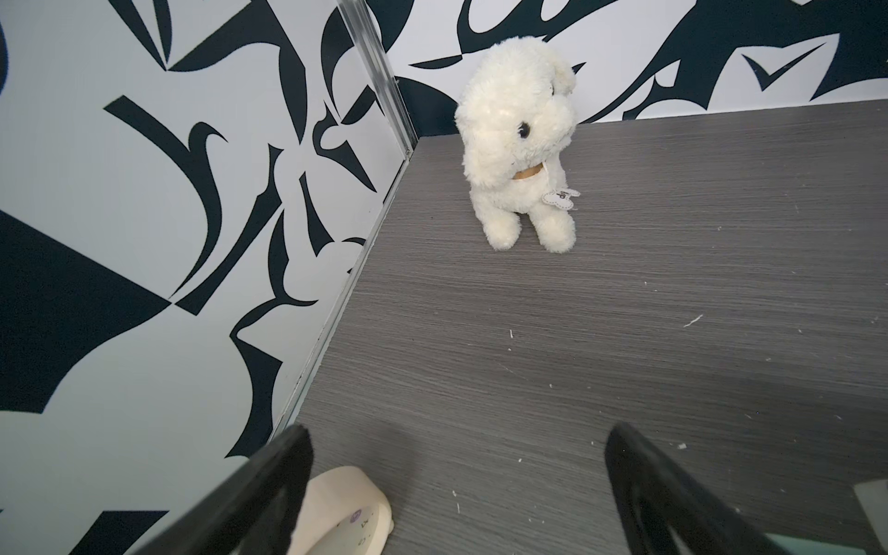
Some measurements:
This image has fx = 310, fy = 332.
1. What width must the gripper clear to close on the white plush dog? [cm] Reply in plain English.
I'd estimate 10.5 centimeters.
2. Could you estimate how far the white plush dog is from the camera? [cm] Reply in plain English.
It's 29.2 centimeters away.
